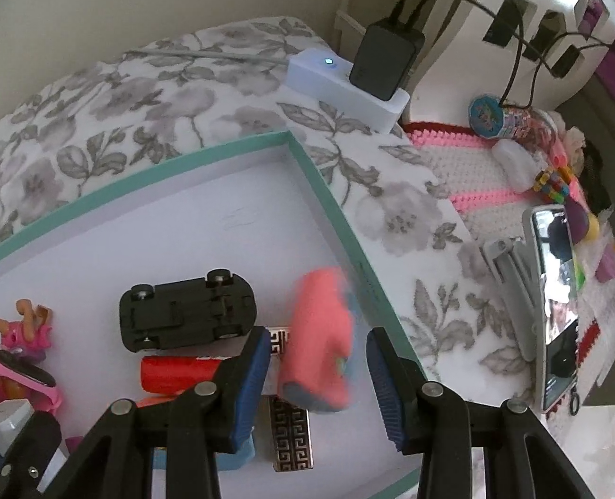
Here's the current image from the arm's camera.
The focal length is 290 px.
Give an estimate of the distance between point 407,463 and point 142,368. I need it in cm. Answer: Between point 407,463 and point 142,368, the distance is 16.3 cm.
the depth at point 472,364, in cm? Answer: In camera coordinates, point 472,364 has a depth of 17.4 cm.
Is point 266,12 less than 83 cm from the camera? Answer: Yes
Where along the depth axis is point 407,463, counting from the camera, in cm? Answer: Point 407,463 is at a depth of 13.7 cm.
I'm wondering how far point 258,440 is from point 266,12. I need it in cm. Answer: Taking depth into account, point 266,12 and point 258,440 are 52.8 cm apart.
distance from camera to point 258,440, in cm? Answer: Point 258,440 appears at a camera distance of 13.6 cm.
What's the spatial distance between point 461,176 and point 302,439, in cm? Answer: The segment joining point 461,176 and point 302,439 has a length of 27.5 cm.
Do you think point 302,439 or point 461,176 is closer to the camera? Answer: The nearer to the camera, of point 302,439 and point 461,176, is point 302,439.
